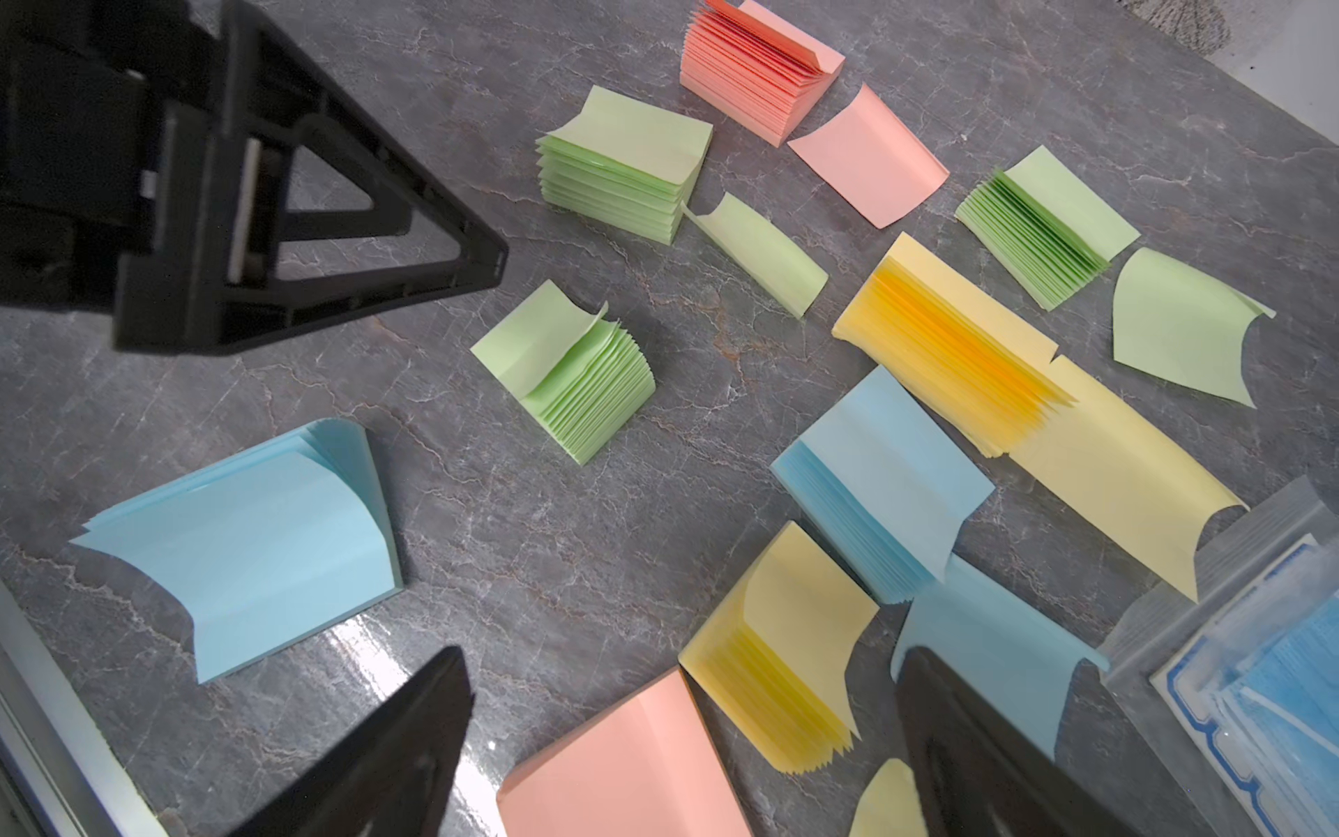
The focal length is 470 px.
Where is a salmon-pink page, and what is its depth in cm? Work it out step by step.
Pixel: (862, 152)
Opposite edges: (832, 119), (915, 206)
Apparent size = √((915 − 832)² + (206 − 119)²) = 120 px
Actual size ≈ 7.7 cm
Distance from the camera = focal length × actual size / apparent size = 470 × 7.7 / 120 = 30.2 cm
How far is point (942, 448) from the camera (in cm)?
23.6
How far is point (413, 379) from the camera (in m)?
0.245
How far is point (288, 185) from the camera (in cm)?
11.2
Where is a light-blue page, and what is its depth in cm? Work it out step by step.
Pixel: (1006, 649)
Opposite edges: (910, 608), (1065, 703)
Apparent size = √((1065 − 910)² + (703 − 608)²) = 182 px
Actual size ≈ 8.1 cm
Distance from the camera = focal length × actual size / apparent size = 470 × 8.1 / 182 = 20.9 cm
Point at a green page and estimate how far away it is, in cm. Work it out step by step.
Pixel: (1183, 318)
Opposite edges: (1171, 380), (1210, 276)
Apparent size = √((1210 − 1171)² + (380 − 276)²) = 111 px
Actual size ≈ 6.4 cm
Distance from the camera = focal length × actual size / apparent size = 470 × 6.4 / 111 = 27.1 cm
